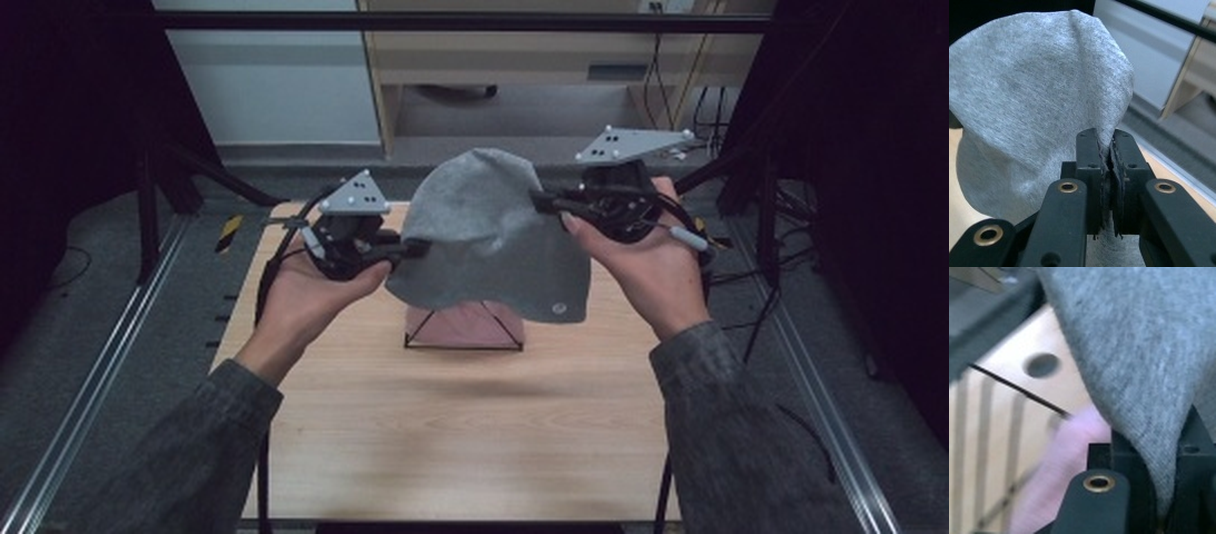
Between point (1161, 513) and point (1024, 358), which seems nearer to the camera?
point (1161, 513)

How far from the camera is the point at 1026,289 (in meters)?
1.74

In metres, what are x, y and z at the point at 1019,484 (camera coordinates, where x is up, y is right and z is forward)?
(-0.091, -0.067, 0.417)

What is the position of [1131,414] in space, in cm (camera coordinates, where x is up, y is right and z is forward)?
(-0.3, 1.1, 8.2)

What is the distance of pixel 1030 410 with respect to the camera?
0.48m

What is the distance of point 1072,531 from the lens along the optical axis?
61 mm

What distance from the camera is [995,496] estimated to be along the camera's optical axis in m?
0.41

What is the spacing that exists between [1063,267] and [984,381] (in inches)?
18.45

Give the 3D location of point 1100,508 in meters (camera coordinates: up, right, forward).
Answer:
(-0.019, 0.003, 0.066)

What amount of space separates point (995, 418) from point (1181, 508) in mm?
425

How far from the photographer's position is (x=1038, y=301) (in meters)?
1.52

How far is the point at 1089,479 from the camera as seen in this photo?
76 millimetres

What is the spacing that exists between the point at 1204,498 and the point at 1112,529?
0.075ft

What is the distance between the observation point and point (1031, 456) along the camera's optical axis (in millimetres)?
438

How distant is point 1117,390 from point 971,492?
0.37 metres

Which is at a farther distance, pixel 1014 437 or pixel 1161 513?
pixel 1014 437

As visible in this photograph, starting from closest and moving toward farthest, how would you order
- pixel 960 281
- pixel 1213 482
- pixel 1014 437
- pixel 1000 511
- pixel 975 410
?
1. pixel 1213 482
2. pixel 1000 511
3. pixel 1014 437
4. pixel 975 410
5. pixel 960 281

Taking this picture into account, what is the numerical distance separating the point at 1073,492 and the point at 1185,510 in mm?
25

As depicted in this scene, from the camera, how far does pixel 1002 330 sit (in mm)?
1554

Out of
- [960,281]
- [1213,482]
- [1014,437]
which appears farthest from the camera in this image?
[960,281]

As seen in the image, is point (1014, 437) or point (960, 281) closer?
point (1014, 437)

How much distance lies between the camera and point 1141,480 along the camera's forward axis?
0.266 ft
